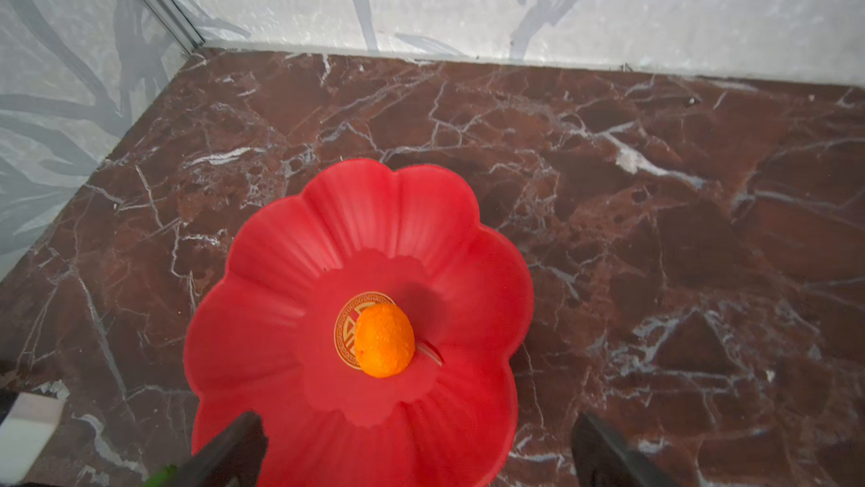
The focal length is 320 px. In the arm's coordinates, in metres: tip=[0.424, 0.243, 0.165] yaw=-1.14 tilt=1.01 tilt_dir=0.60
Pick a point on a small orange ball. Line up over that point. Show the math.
Small orange ball: at (385, 344)
Where the gripper would land: (461, 432)
Offset right in the image ≈ -0.047 m
Offset up in the image ≈ 0.049 m
Image right, in the arm's axes = (cos(yaw), sin(yaw)) = (cos(-1.14), sin(-1.14)) = (0.418, -0.909)
Image up, in the arm's axes = (-sin(yaw), cos(yaw)) = (0.909, 0.418)
Move = offset right × image right + offset up × image up = -0.047 × (0.418, -0.909) + 0.049 × (0.909, 0.418) = (0.025, 0.063) m
Target = tip + move = (0.424, 0.243) + (0.025, 0.063) = (0.449, 0.306) m
Length of the move = √(0.025² + 0.063²) = 0.068 m
Already lined up (within 0.02 m)? 0.068 ≥ 0.02, so no
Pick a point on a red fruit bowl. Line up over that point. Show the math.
Red fruit bowl: at (379, 447)
Where the gripper would land: (461, 432)
Offset right in the image ≈ -0.058 m
Offset up in the image ≈ -0.009 m
Image right, in the arm's axes = (cos(yaw), sin(yaw)) = (cos(-1.14), sin(-1.14)) = (0.418, -0.909)
Image up, in the arm's axes = (-sin(yaw), cos(yaw)) = (0.909, 0.418)
Move = offset right × image right + offset up × image up = -0.058 × (0.418, -0.909) + (-0.009) × (0.909, 0.418) = (-0.032, 0.049) m
Target = tip + move = (0.424, 0.243) + (-0.032, 0.049) = (0.392, 0.292) m
Length of the move = √((-0.032)² + 0.049²) = 0.059 m
Already lined up (within 0.02 m)? 0.059 ≥ 0.02, so no
